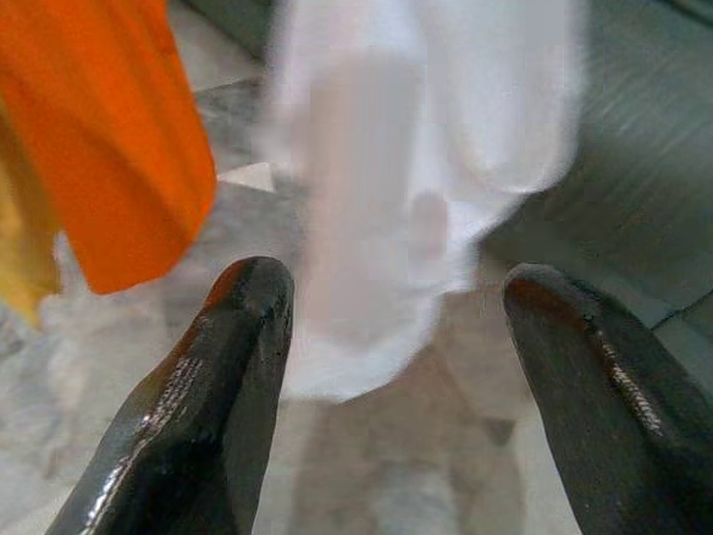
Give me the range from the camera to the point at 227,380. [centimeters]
6.3 cm
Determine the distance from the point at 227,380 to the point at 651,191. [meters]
0.667 m
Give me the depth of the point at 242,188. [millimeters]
1052 mm
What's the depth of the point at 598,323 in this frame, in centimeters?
7.0 cm
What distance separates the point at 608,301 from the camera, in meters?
0.075 m
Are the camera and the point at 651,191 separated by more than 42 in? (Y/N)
N
